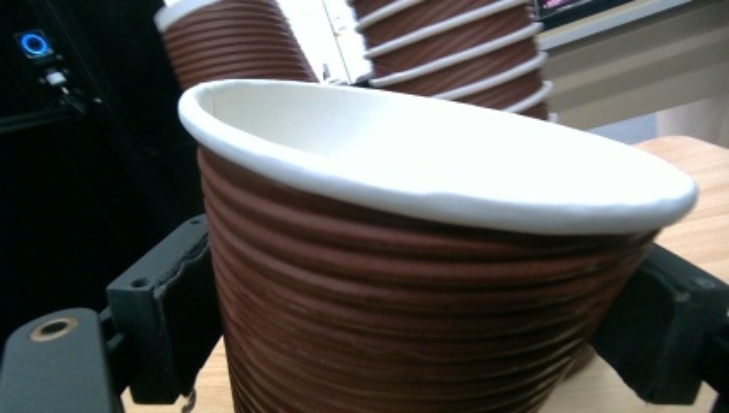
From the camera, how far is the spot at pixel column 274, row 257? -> Approximately 5.1 centimetres
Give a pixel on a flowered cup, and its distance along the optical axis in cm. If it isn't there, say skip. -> skip
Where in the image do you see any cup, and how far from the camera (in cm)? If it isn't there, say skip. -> column 430, row 258, 4.5 centimetres
